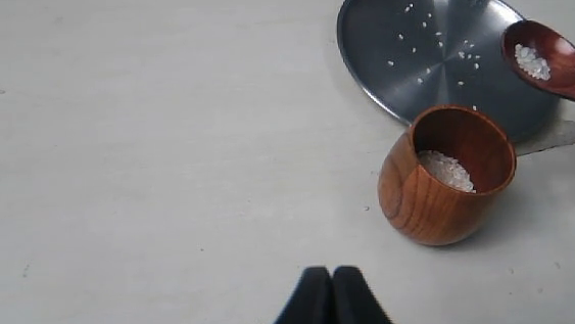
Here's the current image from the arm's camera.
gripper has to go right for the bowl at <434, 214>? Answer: yes
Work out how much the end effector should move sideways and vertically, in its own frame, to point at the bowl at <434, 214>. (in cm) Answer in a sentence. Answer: Aligning the claw with the bowl at <434, 214> in the end effector's frame takes 6.3 cm right and 5.7 cm down.
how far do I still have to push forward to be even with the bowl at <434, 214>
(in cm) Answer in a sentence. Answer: Depth-wise, along the approach, the bowl at <434, 214> lies in front of the fingers by 17.1 cm.
